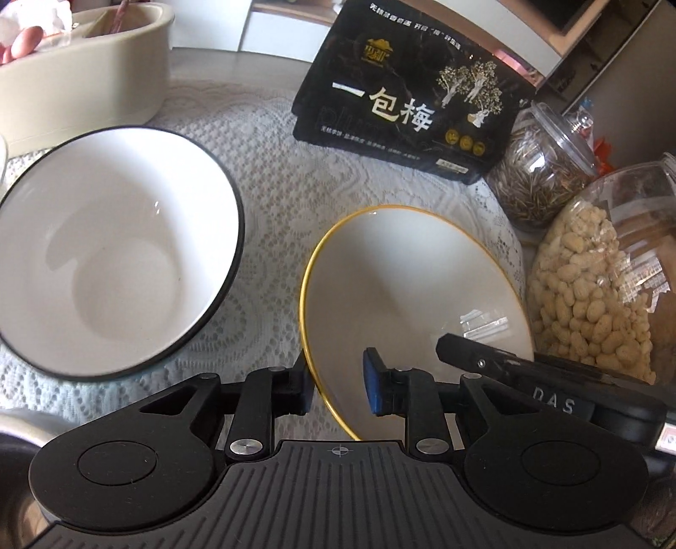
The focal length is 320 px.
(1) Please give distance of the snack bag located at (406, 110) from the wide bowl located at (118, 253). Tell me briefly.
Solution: Looks like 27.8 centimeters.
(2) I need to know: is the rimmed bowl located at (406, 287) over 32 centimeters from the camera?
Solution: No
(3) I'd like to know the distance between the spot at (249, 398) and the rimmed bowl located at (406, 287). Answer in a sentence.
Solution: My estimate is 14.2 centimeters.
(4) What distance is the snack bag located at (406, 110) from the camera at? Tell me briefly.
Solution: Depth: 27.5 centimeters.
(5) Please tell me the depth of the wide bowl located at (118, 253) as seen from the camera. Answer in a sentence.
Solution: That's 17.2 centimeters.
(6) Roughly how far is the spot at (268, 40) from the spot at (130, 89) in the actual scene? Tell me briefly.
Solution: roughly 131.0 centimeters
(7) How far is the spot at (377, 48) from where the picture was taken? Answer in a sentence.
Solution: That's 22.3 centimeters.
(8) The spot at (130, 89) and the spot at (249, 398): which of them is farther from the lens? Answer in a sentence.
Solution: That would be the spot at (130, 89).
